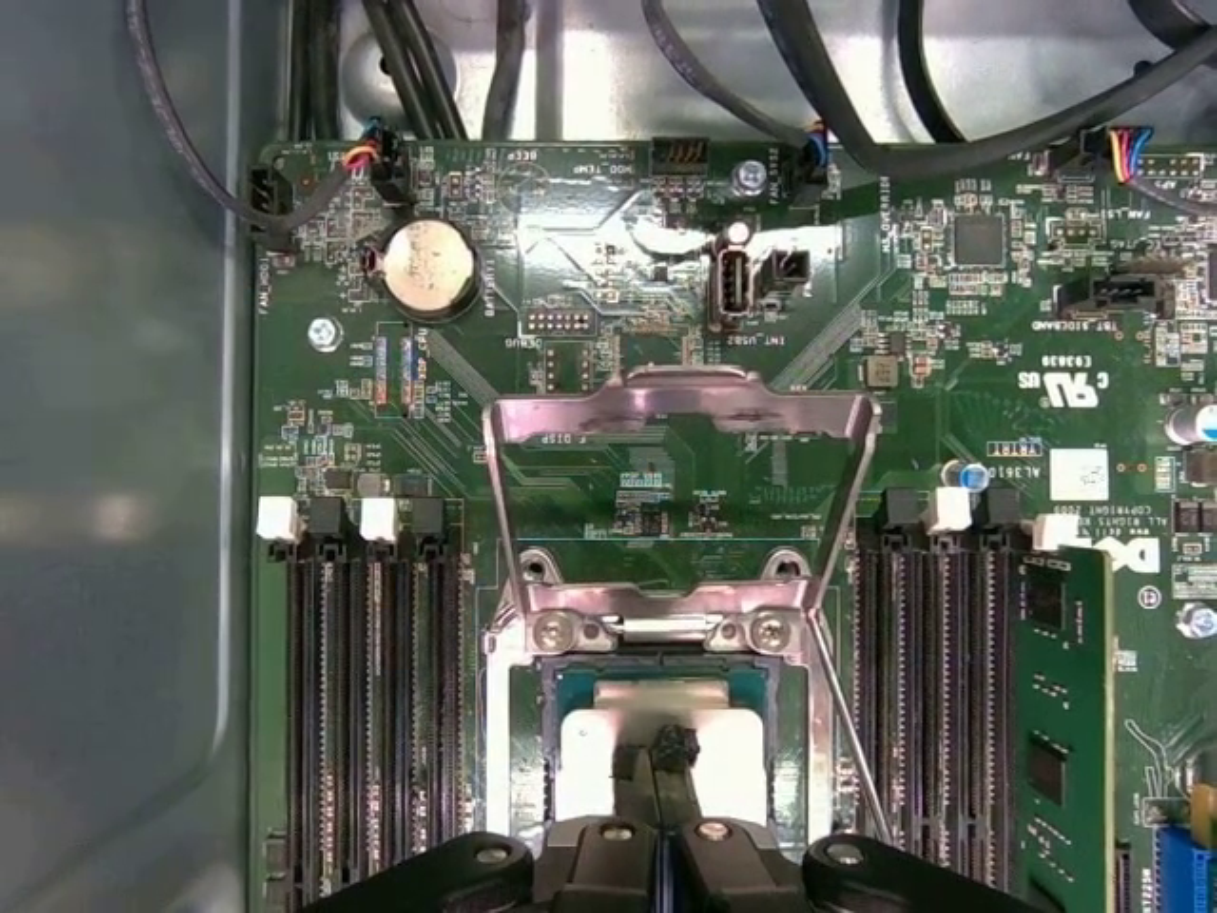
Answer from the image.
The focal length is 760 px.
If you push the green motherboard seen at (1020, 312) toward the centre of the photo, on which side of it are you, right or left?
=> right
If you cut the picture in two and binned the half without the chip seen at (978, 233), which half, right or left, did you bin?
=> left
